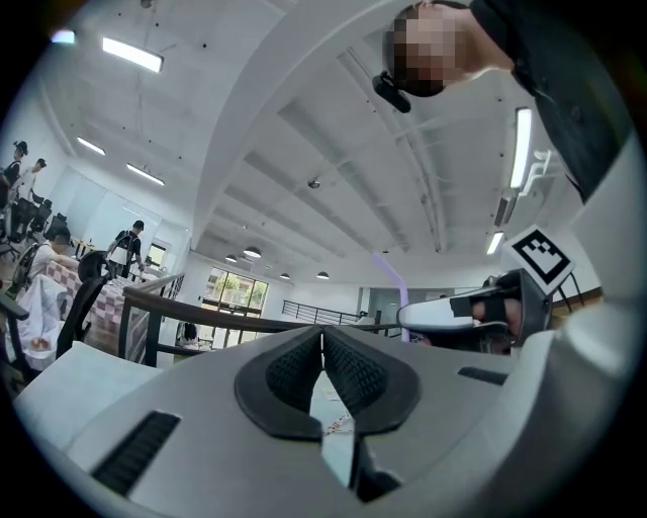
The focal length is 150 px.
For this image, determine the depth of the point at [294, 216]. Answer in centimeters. 453
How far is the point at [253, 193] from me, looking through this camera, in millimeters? 3720
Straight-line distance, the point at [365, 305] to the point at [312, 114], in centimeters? 604
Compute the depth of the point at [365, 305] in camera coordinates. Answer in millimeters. 5822
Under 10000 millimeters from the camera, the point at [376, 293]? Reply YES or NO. YES
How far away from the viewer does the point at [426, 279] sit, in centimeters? 445
